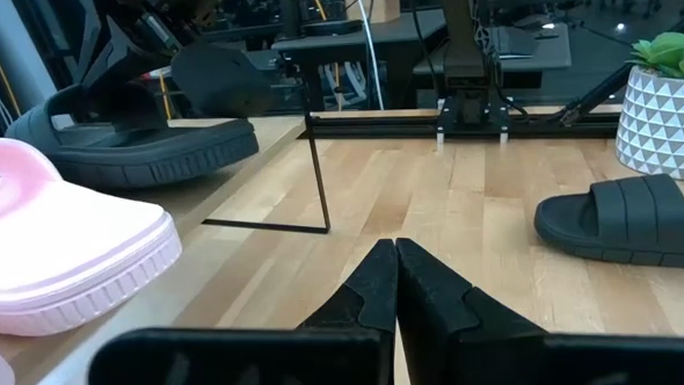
What depth would a depth sensor at the camera report for the surface at (x=516, y=79)?
Answer: That's 93.6 cm.
Camera-to-surface at (x=0, y=44) range?
Answer: The surface at (x=0, y=44) sits about 352.7 cm away.
Ranking the surface at (x=547, y=248) and the surface at (x=633, y=169) by distance from the camera, which comes out farther?
Answer: The surface at (x=633, y=169) is more distant.
What's the z-distance of the surface at (x=340, y=63) from the camera?
Answer: It's about 116.3 cm away.
Which is the closer of the two, the surface at (x=653, y=372) or the surface at (x=468, y=153)?
Answer: It looks like the surface at (x=653, y=372) is nearer.
